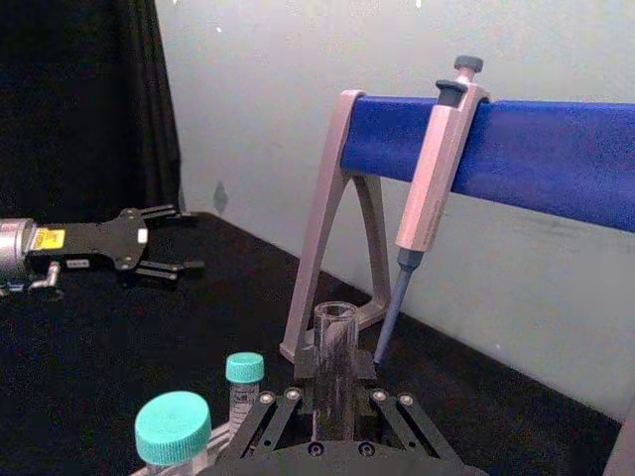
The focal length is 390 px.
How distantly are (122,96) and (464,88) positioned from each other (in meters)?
0.883

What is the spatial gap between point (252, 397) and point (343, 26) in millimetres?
448

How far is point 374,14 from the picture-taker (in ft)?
1.465

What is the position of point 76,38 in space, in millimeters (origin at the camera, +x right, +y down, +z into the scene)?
(-502, -422, 815)

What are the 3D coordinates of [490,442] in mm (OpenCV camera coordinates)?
(146, 170, 322)

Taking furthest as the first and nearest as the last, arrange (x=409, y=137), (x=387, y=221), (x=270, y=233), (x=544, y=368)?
(x=270, y=233) → (x=387, y=221) → (x=544, y=368) → (x=409, y=137)

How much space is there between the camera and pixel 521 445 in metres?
0.319

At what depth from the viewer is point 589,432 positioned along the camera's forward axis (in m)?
0.331

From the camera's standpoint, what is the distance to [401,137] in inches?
12.56

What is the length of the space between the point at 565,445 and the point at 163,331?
41.7 centimetres

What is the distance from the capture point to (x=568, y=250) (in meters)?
0.350

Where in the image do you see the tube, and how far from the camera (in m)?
[335, 348], 0.138 m

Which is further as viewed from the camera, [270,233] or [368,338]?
[270,233]

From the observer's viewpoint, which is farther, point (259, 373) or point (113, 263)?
point (113, 263)

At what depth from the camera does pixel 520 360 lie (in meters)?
0.408

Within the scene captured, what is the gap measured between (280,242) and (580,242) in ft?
1.560

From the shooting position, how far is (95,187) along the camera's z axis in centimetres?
91.7

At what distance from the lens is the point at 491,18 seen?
353 mm
